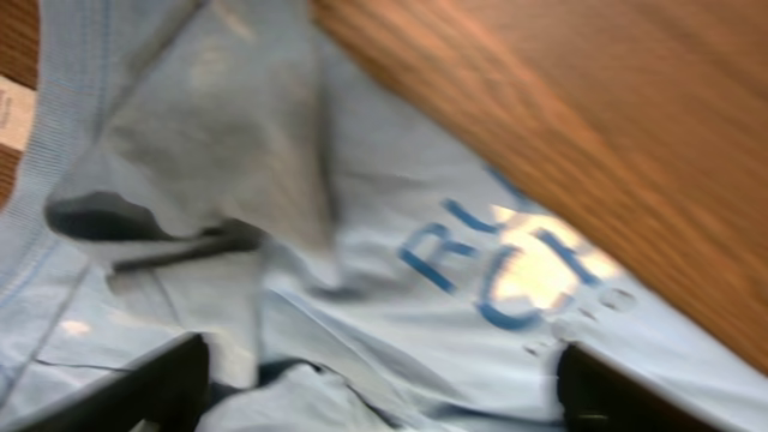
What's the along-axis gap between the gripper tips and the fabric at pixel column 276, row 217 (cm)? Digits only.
8.5
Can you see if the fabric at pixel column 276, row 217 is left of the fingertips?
Yes
